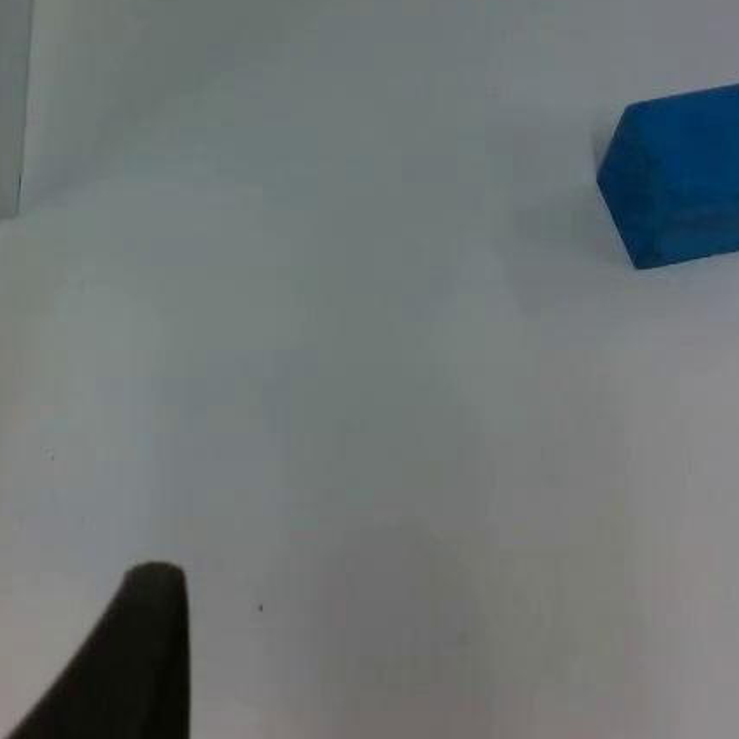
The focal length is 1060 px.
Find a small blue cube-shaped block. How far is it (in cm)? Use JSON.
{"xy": [691, 176], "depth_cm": 40.1}
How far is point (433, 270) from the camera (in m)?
0.449
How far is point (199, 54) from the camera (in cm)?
50.6
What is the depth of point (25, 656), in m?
0.388
